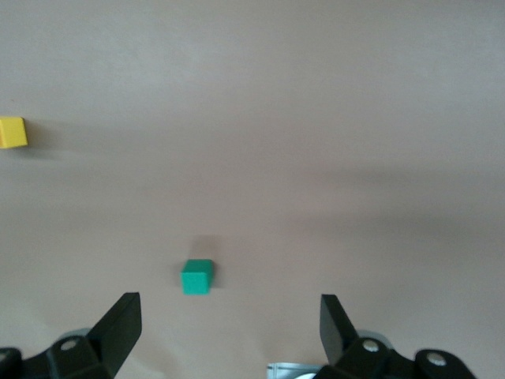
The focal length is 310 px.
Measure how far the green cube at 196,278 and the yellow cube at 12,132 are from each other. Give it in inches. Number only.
16.3

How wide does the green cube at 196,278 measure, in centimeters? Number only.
6.3

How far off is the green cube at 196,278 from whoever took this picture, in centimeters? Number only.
57.0

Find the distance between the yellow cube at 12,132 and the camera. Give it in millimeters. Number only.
526

